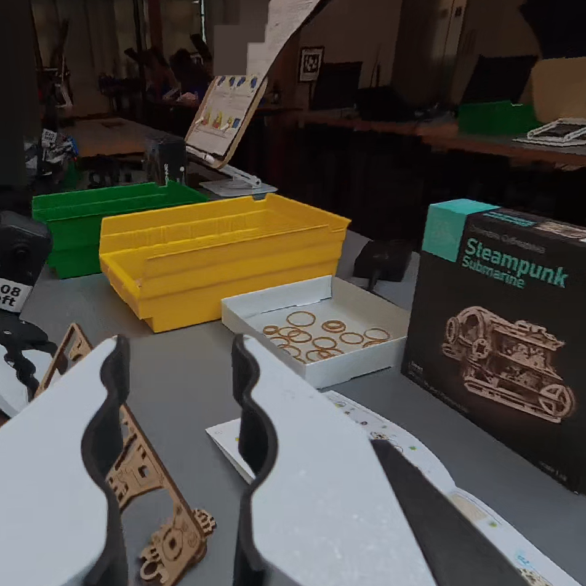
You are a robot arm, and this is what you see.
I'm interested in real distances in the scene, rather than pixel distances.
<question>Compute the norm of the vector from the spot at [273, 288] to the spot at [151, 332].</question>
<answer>About 16.8cm.</answer>
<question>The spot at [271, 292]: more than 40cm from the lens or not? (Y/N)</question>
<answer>Y</answer>
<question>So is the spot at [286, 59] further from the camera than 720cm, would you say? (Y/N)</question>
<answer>N</answer>
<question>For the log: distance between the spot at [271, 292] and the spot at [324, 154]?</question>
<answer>It comes to 361.0cm.</answer>
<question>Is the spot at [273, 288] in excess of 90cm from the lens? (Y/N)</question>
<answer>N</answer>
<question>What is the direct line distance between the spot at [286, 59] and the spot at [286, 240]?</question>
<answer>They're about 506.3cm apart.</answer>
